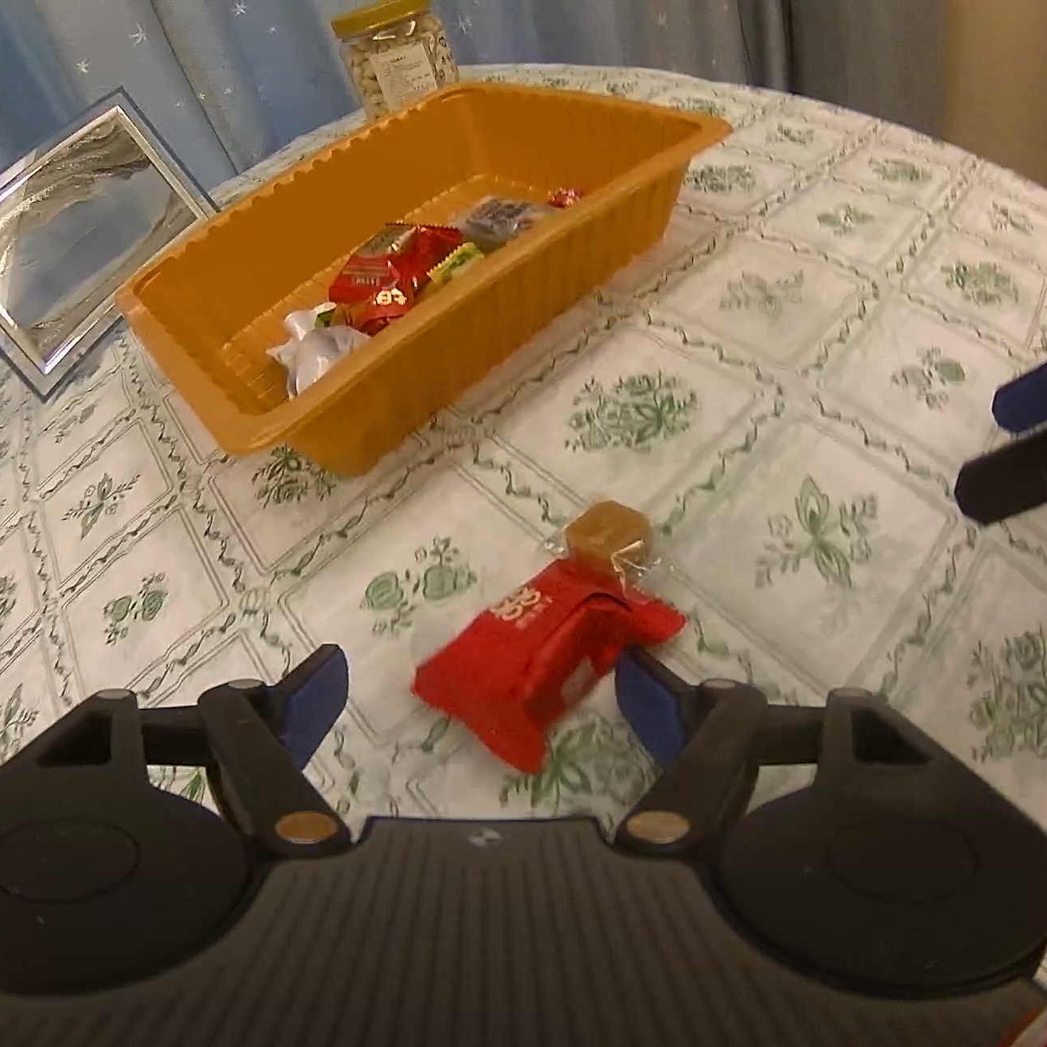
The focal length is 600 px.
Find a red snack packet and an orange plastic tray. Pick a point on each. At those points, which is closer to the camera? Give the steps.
Red snack packet: pixel (536, 652), depth ≈ 14.3 cm
Orange plastic tray: pixel (209, 303), depth ≈ 30.3 cm
Depths: 14.3 < 30.3
Closer: red snack packet
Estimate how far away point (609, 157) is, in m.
0.29
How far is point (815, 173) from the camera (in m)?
0.29
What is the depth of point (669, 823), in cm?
6.0
